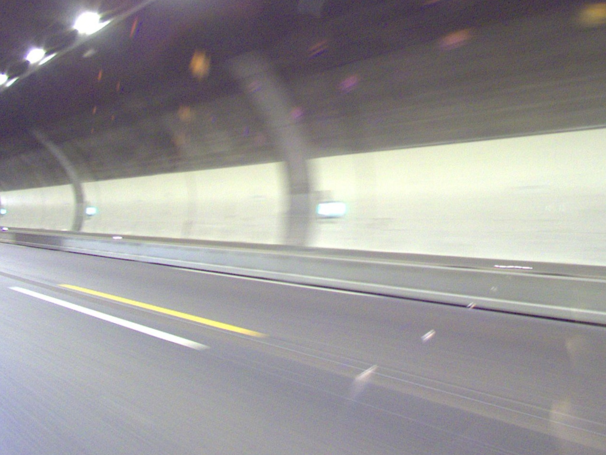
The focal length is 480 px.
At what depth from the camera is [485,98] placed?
11387 millimetres

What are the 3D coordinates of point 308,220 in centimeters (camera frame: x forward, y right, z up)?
(1656, 21, 23)

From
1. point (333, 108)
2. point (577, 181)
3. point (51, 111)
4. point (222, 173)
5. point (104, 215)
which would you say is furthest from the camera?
point (104, 215)

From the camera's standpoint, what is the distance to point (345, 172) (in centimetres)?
1533

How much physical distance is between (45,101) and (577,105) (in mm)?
23847

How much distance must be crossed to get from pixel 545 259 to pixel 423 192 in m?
3.80

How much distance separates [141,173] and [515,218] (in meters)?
18.7

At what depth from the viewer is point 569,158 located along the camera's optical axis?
1065 cm

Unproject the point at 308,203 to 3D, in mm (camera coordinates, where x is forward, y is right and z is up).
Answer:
(16631, 206, 836)

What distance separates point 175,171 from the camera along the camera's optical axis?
73.2ft

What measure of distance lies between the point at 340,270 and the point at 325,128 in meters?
7.72

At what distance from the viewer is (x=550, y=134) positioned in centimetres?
1078

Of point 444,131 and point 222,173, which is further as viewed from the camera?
point 222,173

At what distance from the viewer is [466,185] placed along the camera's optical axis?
1249cm

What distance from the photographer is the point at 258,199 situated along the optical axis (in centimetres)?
1846

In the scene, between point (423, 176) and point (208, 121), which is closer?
point (423, 176)

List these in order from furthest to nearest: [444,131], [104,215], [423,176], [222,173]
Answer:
[104,215] > [222,173] > [423,176] > [444,131]

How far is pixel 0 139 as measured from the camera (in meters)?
33.2

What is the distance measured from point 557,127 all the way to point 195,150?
566 inches

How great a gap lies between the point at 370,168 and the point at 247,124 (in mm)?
5367

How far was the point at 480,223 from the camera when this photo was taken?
12.2 meters

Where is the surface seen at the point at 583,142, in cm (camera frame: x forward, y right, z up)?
(1039, 633, 186)

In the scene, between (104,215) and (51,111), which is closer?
(51,111)
